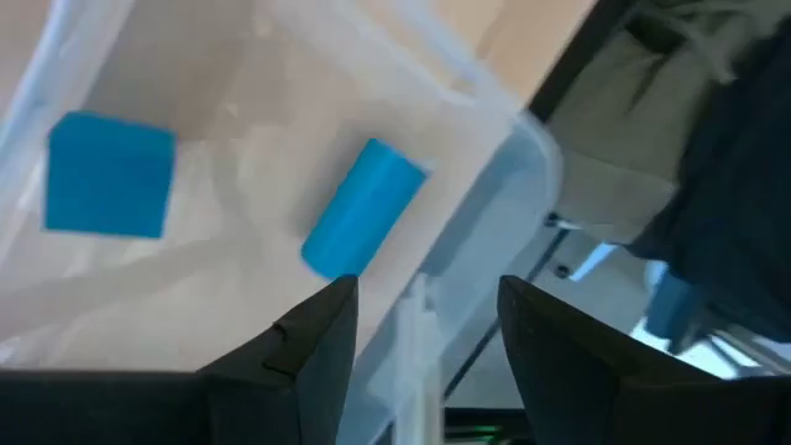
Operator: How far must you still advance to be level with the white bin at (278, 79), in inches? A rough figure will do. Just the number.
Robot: 3
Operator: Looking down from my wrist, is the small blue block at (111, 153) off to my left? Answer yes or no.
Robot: yes
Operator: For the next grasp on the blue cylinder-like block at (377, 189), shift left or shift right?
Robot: left
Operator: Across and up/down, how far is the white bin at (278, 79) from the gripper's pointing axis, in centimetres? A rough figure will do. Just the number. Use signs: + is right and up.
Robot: (-6, 6)
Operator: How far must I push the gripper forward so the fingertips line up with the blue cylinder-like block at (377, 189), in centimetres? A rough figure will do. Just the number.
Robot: 7
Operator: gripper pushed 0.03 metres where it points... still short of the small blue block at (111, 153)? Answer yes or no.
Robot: no
